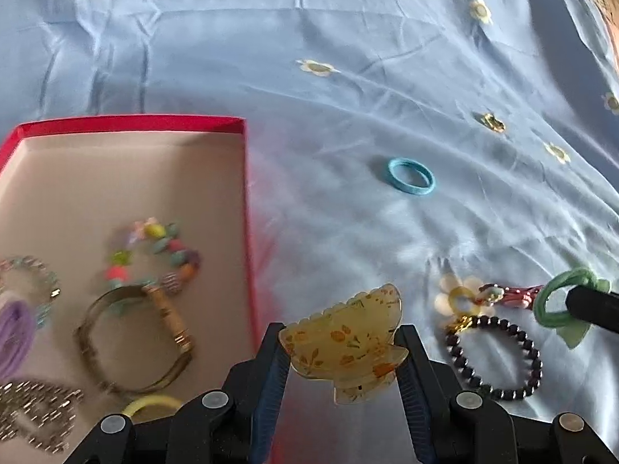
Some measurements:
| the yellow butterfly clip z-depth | 10.3 centimetres |
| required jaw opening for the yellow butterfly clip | 3.2 centimetres |
